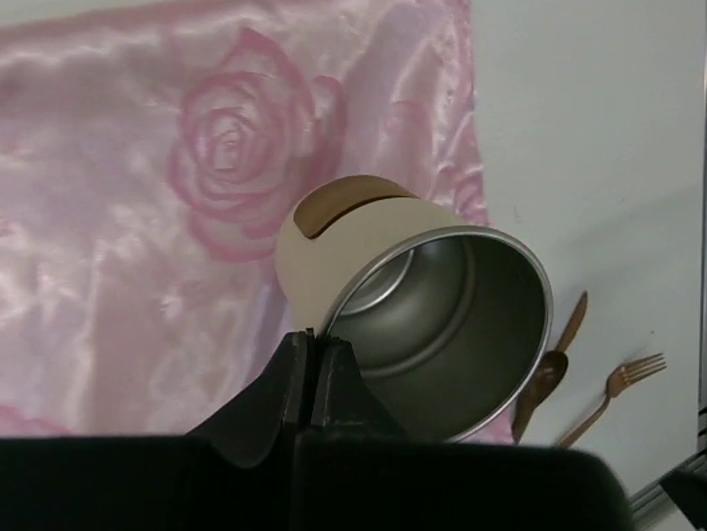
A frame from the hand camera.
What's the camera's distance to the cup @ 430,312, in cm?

20.5

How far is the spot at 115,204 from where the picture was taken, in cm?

26.6

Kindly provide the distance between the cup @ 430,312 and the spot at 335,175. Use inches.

5.6

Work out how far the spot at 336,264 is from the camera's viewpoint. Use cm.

15.6

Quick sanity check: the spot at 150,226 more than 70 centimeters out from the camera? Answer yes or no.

no

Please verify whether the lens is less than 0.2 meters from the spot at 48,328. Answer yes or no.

no

